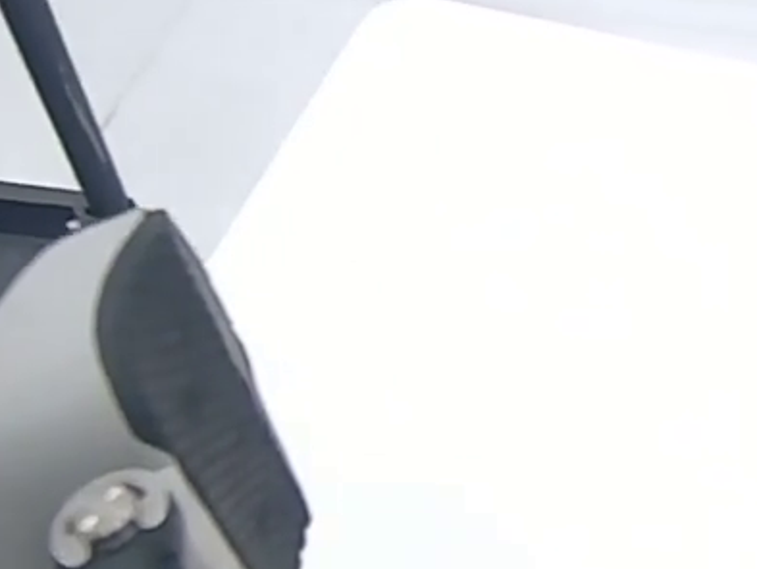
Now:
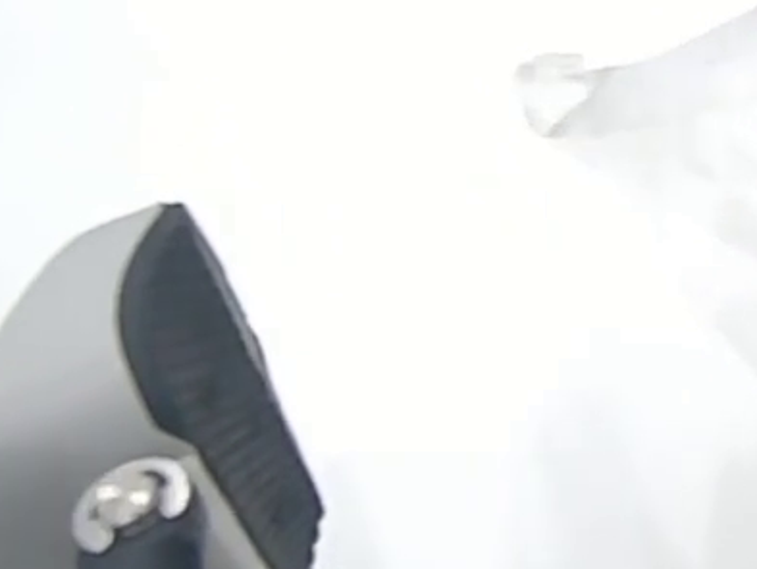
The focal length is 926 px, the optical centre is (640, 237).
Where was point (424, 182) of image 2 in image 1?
[737, 364]
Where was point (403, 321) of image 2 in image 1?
[708, 457]
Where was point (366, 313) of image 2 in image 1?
[683, 442]
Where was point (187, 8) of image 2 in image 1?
[590, 176]
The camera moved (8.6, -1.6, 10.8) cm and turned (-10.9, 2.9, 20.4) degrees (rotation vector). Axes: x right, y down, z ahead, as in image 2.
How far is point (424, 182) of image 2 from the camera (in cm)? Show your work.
In image 1: (737, 364)
Lens distortion: small
Corrected for the turn = (737, 364) rotated by (10.9, -2.9, -20.4) degrees = (697, 157)
Parallax in x = 697 − 424 = 273 px
Pixels from centre = 697 − 640 = 57 px
Depth = (focal length × move right − pixels from centre × move ahead) ÷ parallax = (926 × 8.6 − 57 × 10.8) ÷ 273 = (7963.6 − 615.6) ÷ 273 = 7348 ÷ 273 = 26.9 cm
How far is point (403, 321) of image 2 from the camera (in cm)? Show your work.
In image 1: (708, 457)
Lens distortion: small
Corrected for the turn = (708, 457) rotated by (10.9, -2.9, -20.4) degrees = (701, 252)
Parallax in x = 701 − 403 = 298 px
Pixels from centre = 701 − 640 = 61 px
Depth = (focal length × move right − pixels from centre × move ahead) ÷ parallax = (926 × 8.6 − 61 × 10.8) ÷ 298 = (7963.6 − 658.8) ÷ 298 = 7304.8 ÷ 298 = 24.5 cm
